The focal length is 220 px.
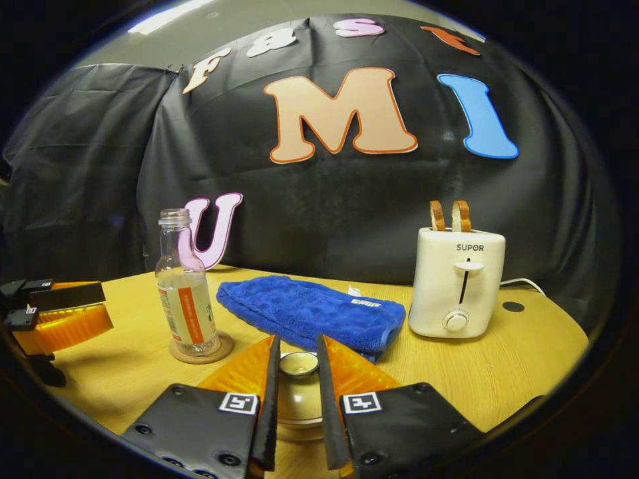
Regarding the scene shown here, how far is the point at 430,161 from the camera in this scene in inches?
17.74

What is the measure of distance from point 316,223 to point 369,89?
18.89 inches

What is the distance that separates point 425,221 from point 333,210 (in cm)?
24.9

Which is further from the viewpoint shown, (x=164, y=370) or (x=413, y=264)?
(x=413, y=264)

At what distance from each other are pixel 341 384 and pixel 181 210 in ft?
0.806

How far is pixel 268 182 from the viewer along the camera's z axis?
622 mm

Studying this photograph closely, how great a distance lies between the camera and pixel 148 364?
164mm

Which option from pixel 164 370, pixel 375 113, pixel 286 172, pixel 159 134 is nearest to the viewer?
pixel 164 370

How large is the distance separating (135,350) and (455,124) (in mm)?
848

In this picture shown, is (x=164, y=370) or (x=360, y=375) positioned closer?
(x=360, y=375)

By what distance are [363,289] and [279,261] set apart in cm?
29.2

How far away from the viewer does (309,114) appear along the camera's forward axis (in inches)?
20.24

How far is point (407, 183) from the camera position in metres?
0.489

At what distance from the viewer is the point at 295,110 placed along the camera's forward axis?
521 millimetres

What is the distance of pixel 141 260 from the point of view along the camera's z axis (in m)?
0.824

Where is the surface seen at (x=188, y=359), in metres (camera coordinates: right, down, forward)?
(-0.169, 0.181, 0.200)

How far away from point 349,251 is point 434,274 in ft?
1.103

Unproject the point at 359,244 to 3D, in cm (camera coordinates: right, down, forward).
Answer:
(11.1, 1.5, 57.8)

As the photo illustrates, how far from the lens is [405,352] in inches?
9.71

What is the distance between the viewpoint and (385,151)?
484 millimetres

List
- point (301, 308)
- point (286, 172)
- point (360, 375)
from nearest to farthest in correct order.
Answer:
point (360, 375) < point (301, 308) < point (286, 172)

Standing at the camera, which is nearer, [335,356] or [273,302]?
[335,356]

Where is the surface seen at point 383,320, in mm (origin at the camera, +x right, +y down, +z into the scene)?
(93, 130, 274)
